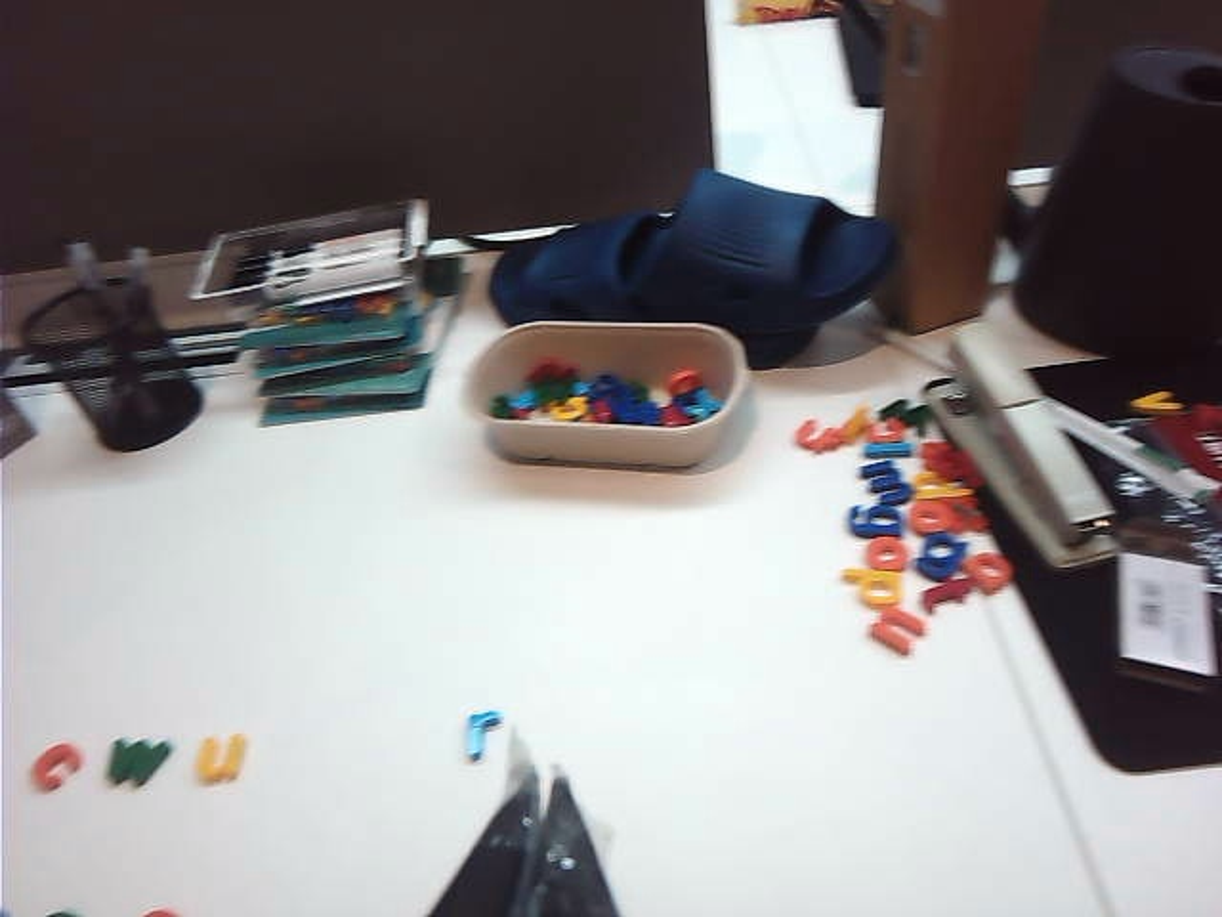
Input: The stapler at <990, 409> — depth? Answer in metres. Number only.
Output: 0.518
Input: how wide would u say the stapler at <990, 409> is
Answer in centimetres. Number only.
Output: 5.0
